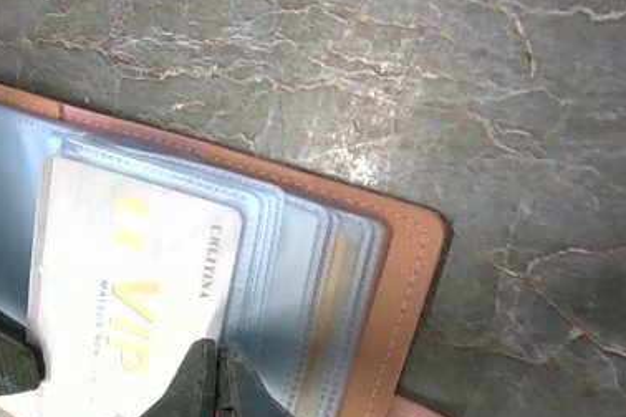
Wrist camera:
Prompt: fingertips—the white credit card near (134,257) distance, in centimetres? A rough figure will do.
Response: 3

